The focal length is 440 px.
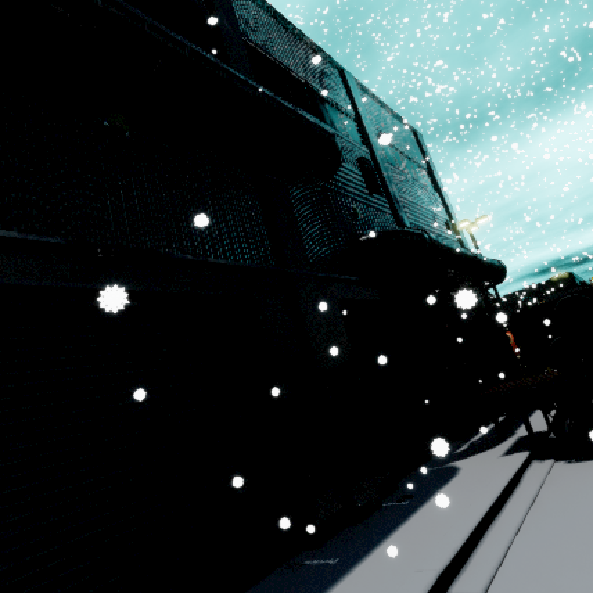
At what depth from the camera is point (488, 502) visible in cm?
730

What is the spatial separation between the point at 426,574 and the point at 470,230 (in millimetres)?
24385

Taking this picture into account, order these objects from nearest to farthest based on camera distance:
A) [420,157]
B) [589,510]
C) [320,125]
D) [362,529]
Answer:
[589,510], [362,529], [320,125], [420,157]

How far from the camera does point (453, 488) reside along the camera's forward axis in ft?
28.9

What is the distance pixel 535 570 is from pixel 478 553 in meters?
0.81

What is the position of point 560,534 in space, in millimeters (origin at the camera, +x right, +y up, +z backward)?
(3479, -3069, -6136)

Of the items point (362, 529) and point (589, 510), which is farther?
point (362, 529)

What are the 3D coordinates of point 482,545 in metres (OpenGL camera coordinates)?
(2.52, -3.30, -6.31)

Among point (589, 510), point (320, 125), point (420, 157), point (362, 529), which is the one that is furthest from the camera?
point (420, 157)

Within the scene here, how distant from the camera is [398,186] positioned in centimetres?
1853

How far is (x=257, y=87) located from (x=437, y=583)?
9.01 meters

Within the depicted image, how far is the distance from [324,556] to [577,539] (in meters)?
3.45

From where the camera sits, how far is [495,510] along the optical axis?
727 centimetres

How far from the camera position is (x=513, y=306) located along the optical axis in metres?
41.0

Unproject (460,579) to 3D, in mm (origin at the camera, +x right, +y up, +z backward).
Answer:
(1929, -3269, -5505)

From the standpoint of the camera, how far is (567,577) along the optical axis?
16.6ft

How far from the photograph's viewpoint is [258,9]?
13951 millimetres

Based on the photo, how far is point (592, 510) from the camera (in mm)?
6579

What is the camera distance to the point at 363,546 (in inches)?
276

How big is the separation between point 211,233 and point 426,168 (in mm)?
18729

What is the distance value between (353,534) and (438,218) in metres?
17.1
